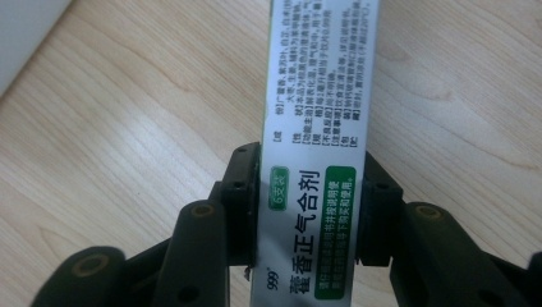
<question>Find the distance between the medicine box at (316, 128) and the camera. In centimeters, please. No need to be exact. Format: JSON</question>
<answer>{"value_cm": 8}</answer>
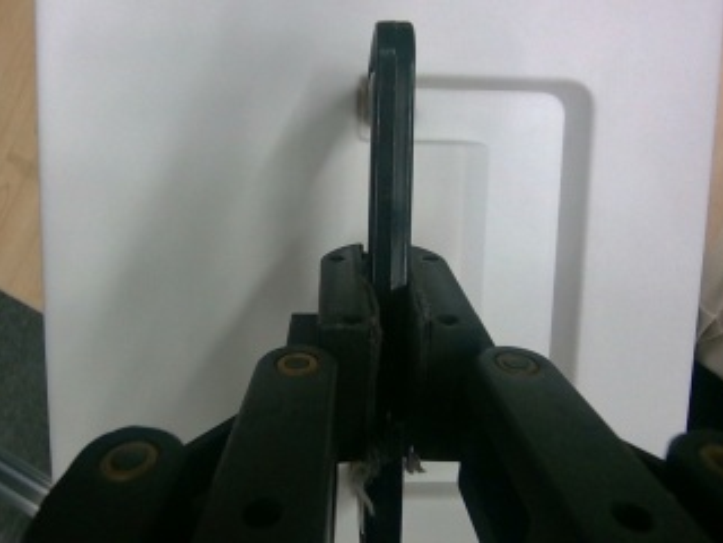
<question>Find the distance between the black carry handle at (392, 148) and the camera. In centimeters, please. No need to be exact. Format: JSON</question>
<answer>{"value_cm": 9}</answer>
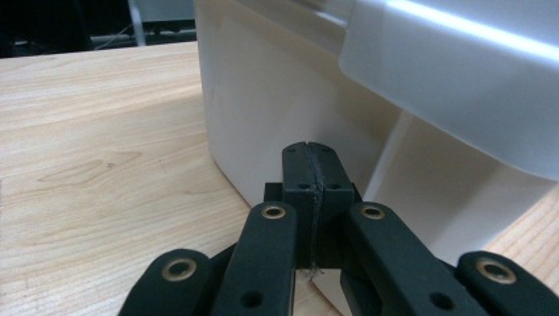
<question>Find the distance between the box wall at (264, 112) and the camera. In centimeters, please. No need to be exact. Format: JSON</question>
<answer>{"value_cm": 13}</answer>
